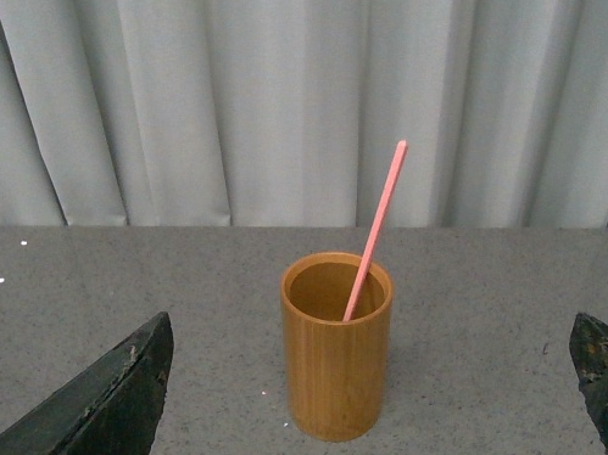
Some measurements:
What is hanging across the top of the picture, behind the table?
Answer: It is a light grey curtain.
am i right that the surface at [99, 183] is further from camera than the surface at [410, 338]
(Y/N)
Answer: Y
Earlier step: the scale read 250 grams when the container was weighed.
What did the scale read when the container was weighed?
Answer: The scale read 250 grams.
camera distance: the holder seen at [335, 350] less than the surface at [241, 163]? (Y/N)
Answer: Y
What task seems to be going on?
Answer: The robot seems to be putting a straw into a cup or taking it out.
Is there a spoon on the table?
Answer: No, there isn't.
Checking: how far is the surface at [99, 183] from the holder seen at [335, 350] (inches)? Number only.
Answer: 17.5
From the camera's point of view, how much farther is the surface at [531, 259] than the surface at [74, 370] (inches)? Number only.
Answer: 5.1
